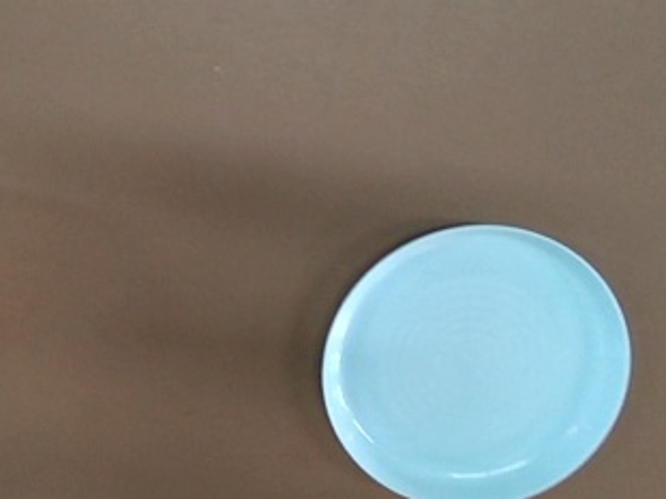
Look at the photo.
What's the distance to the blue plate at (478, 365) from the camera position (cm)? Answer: 52.9 cm
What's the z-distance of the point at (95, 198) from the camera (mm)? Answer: 490 mm
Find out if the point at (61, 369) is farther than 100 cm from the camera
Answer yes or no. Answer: no
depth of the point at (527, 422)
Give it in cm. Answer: 54.1 cm
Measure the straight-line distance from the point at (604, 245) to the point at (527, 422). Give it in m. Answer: 0.122 m
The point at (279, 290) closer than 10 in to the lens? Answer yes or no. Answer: no
